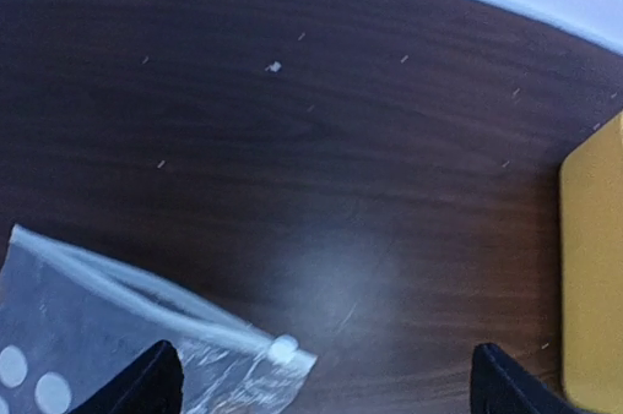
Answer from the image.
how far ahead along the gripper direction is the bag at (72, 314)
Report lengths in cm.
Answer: 10.3
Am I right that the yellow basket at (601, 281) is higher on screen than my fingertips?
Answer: yes
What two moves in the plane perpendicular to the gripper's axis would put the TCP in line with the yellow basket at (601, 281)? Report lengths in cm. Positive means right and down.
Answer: (24.0, 13.3)
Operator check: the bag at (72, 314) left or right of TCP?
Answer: left
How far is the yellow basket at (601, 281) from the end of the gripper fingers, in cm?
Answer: 31.8
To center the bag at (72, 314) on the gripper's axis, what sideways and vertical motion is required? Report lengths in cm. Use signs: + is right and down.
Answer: (-17.2, 10.8)
